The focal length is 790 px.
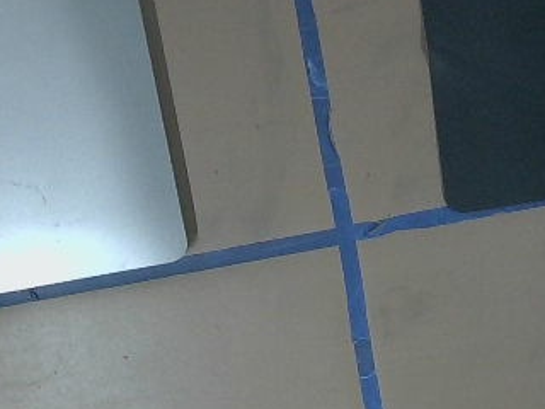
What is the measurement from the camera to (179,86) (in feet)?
1.415

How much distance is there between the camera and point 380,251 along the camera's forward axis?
0.442m

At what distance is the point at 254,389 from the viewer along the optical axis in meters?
0.448

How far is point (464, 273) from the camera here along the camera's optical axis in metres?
0.444

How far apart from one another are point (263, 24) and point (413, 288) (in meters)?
0.166

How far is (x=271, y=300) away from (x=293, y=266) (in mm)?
23

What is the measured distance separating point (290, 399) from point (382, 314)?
2.85 inches

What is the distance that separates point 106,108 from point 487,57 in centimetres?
20.4

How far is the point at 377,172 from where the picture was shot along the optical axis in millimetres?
437

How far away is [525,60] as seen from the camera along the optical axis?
43.0 centimetres

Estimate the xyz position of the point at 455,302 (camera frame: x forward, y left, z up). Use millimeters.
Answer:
(445, -103, -55)

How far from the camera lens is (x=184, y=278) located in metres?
0.441

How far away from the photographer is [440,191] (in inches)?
17.27

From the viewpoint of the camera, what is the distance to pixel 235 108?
1.420ft

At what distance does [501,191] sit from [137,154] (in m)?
0.199

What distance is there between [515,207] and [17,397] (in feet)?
0.989

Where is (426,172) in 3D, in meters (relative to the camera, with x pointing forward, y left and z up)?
(0.438, -0.084, 0.017)

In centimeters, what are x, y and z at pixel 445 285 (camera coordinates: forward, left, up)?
(44.4, -9.7, -4.6)
